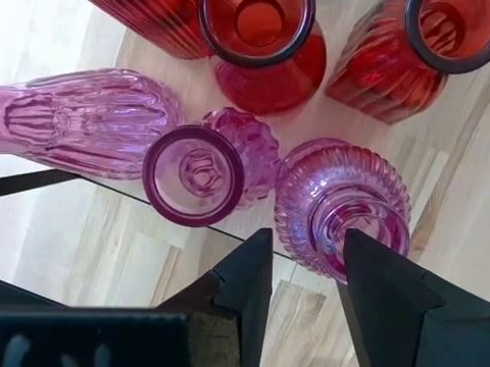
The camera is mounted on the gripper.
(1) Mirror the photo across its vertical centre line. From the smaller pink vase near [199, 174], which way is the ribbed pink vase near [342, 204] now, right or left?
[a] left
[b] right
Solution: a
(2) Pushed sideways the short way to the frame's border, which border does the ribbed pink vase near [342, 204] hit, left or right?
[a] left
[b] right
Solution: b
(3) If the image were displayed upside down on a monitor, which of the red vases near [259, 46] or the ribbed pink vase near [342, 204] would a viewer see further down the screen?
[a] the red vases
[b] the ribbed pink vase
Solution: a
